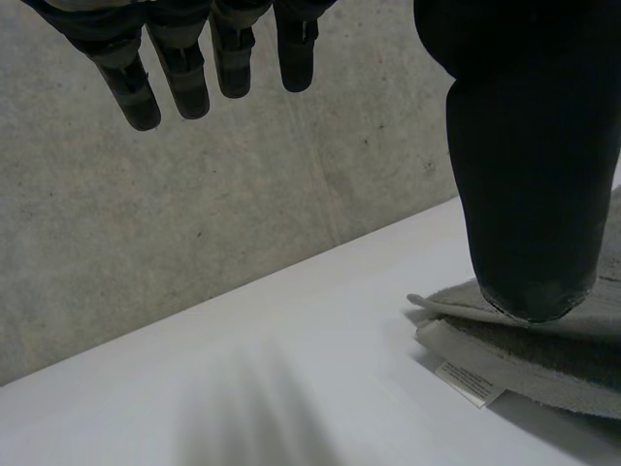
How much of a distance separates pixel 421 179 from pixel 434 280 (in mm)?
336

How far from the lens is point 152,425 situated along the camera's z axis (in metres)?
0.30

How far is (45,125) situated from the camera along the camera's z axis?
0.49m

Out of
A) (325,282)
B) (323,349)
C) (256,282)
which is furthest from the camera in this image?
(256,282)

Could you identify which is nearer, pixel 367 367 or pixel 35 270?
pixel 367 367

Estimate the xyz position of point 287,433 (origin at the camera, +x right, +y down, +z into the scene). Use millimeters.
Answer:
(-15, 128, 246)

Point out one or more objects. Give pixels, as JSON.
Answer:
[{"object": "small white label", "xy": [469, 382]}]

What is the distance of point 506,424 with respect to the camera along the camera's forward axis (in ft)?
0.67

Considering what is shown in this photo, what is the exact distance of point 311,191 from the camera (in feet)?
2.06

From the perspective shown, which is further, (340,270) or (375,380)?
(340,270)

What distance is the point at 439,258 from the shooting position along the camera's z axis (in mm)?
458

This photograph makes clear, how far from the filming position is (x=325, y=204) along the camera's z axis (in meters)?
0.64

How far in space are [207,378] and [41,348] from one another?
0.33m

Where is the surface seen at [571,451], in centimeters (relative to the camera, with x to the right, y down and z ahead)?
(12.2, 10.2, 17.8)

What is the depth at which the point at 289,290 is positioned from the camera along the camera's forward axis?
0.51 meters

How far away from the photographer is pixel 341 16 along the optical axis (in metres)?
0.60

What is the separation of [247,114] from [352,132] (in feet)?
0.58

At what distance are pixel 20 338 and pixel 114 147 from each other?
11.44 inches
